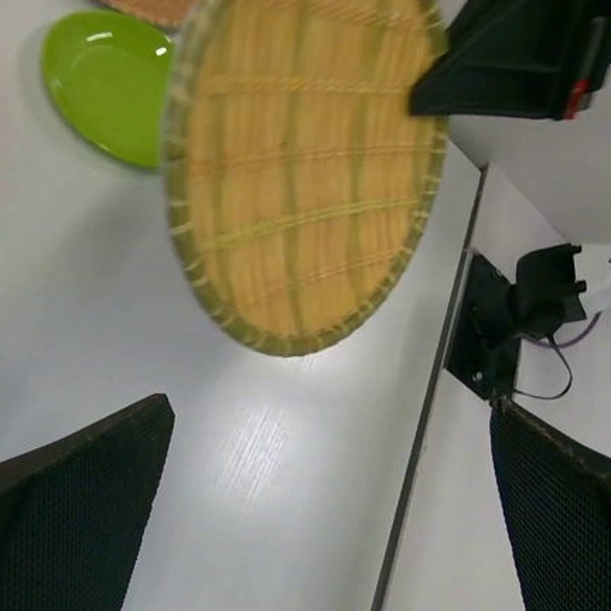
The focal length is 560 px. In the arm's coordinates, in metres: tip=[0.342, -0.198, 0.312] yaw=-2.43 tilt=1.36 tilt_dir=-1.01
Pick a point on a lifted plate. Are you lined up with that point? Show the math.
Lifted plate: at (300, 170)
Spot straight below the gripper: (79, 515)
Offset right in the image ≈ 0.010 m
Offset up in the image ≈ 0.118 m
Image right, in the arm's axes = (cos(yaw), sin(yaw)) = (cos(-2.43), sin(-2.43)) = (-0.757, -0.653)
Image up, in the arm's axes = (-sin(yaw), cos(yaw)) = (0.653, -0.757)
Move = offset right × image right + offset up × image up = 0.010 × (-0.757, -0.653) + 0.118 × (0.653, -0.757) = (0.069, -0.096) m
Target = tip + move = (0.342, -0.198) + (0.069, -0.096) = (0.411, -0.294) m
Length of the move = √(0.069² + (-0.096)²) = 0.118 m
Lined up (within 0.02 m)? 0.118 ≥ 0.02, so no
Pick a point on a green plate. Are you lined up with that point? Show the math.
Green plate: at (109, 85)
Spot straight below the gripper: (79, 515)
Offset right in the image ≈ -0.051 m (measured in the arm's xy plane; from this camera angle, the point appears right of the landing spot)
Offset up in the image ≈ 0.346 m
Image right, in the arm's axes = (cos(yaw), sin(yaw)) = (cos(-2.43), sin(-2.43)) = (-0.757, -0.653)
Image up, in the arm's axes = (-sin(yaw), cos(yaw)) = (0.653, -0.757)
Move = offset right × image right + offset up × image up = -0.051 × (-0.757, -0.653) + 0.346 × (0.653, -0.757) = (0.265, -0.229) m
Target = tip + move = (0.342, -0.198) + (0.265, -0.229) = (0.607, -0.427) m
Length of the move = √(0.265² + (-0.229)²) = 0.350 m
Lined up (within 0.02 m)? 0.350 ≥ 0.02, so no
